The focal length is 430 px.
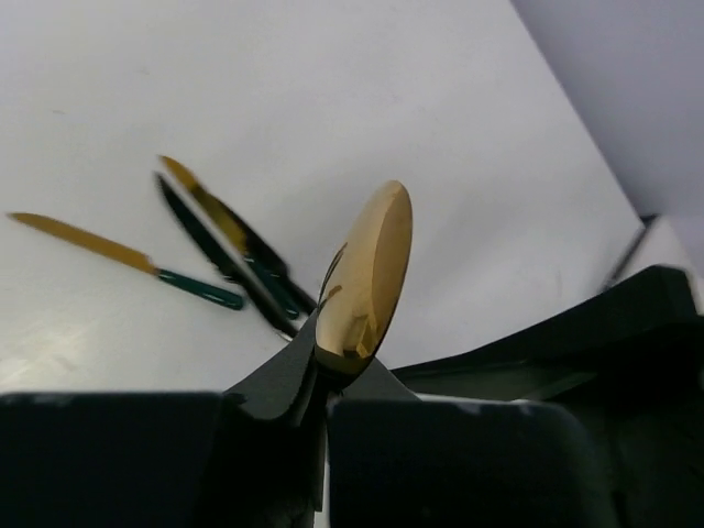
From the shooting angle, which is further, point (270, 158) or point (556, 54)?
point (556, 54)

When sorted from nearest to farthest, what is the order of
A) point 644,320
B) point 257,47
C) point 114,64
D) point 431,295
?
1. point 644,320
2. point 114,64
3. point 257,47
4. point 431,295

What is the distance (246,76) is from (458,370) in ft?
1.258

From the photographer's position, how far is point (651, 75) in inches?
23.88

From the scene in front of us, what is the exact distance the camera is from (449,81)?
55.6cm

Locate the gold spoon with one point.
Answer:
(369,275)

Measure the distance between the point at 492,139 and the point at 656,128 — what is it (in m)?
0.285

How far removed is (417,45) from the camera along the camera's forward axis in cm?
54.0

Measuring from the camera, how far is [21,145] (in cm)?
34.4

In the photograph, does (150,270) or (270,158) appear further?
(270,158)

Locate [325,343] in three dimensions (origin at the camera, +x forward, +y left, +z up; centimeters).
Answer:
(10.5, 0.6, -1.9)

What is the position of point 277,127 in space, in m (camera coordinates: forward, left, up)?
(0.444, 0.075, 0.144)

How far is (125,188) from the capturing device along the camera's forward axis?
0.374 metres

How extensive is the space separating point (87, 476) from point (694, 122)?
2.634 ft

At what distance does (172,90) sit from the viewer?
402 millimetres

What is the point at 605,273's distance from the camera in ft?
2.130

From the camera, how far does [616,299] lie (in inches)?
5.59

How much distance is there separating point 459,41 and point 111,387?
1.883 ft
